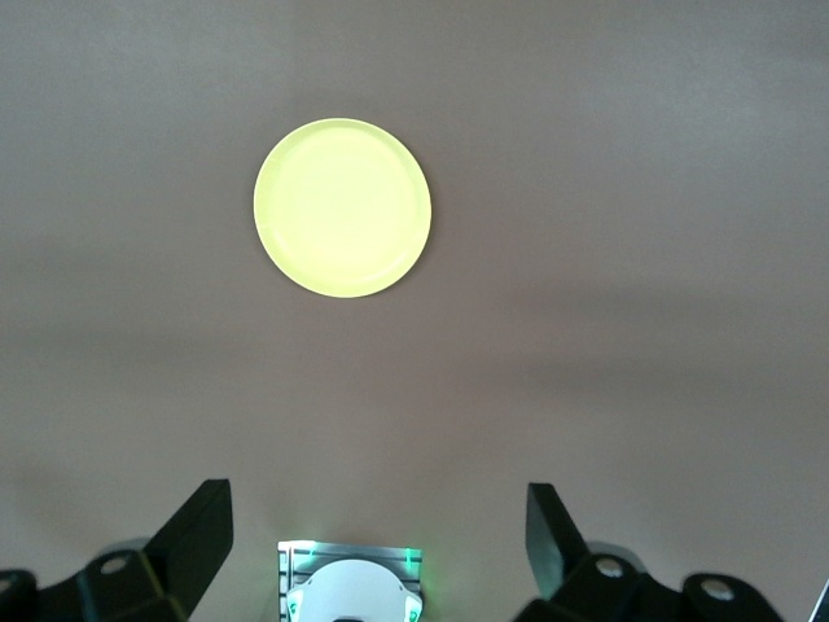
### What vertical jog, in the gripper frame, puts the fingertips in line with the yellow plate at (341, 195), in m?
0.141 m up

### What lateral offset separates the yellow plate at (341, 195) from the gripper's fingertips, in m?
0.066 m left

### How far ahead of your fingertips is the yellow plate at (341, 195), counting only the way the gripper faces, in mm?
roughly 386 mm

